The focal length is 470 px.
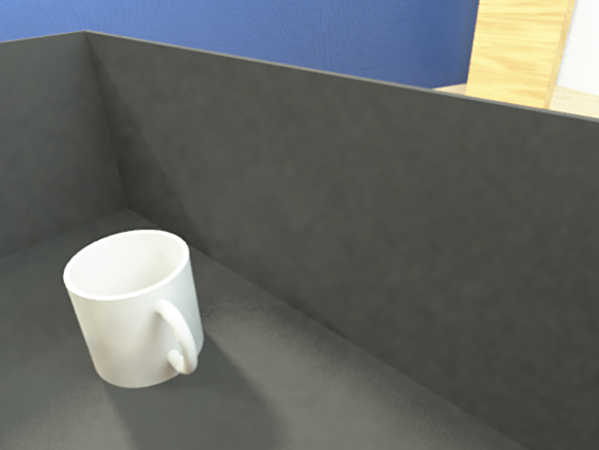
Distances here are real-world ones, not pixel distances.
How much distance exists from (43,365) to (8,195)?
21.8 cm

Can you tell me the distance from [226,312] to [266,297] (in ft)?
0.134

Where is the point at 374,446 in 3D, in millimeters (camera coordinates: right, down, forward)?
(50, 148, 313)

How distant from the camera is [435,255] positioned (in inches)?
11.75

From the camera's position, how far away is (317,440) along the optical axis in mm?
318

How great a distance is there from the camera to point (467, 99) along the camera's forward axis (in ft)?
0.803

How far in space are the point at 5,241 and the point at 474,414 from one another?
1.642 feet

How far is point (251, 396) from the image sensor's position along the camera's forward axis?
35.0 cm

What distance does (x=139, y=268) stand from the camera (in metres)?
0.408

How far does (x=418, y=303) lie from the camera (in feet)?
1.065

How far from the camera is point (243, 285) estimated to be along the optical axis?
0.467 m

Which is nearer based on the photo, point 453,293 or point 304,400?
point 453,293

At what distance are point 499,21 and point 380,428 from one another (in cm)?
145.7

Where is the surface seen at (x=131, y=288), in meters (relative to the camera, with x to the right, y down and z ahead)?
(-0.149, 0.056, 0.414)

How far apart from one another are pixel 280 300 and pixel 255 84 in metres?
0.200

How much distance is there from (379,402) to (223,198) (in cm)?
22.6

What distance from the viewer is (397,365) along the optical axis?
36.5 centimetres

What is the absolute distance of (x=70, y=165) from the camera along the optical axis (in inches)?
21.43

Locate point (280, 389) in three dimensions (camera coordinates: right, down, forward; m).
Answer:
(-0.014, 0.125, 0.355)
